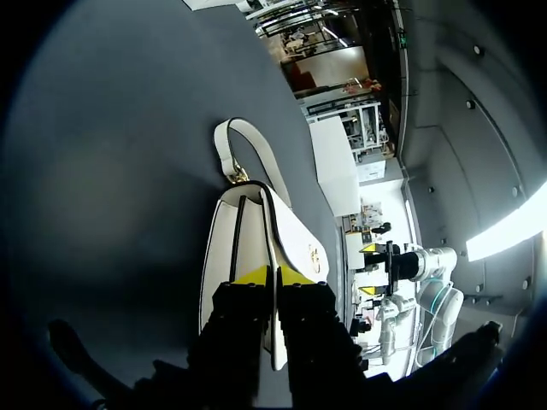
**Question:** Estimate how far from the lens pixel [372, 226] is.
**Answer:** 477 centimetres

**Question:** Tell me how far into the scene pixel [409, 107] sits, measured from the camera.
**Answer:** 279 centimetres

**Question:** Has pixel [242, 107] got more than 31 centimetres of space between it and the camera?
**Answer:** No

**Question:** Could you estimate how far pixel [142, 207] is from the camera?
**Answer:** 9 centimetres

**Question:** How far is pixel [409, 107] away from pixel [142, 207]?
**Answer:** 472 centimetres

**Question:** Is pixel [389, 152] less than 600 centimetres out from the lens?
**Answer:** Yes

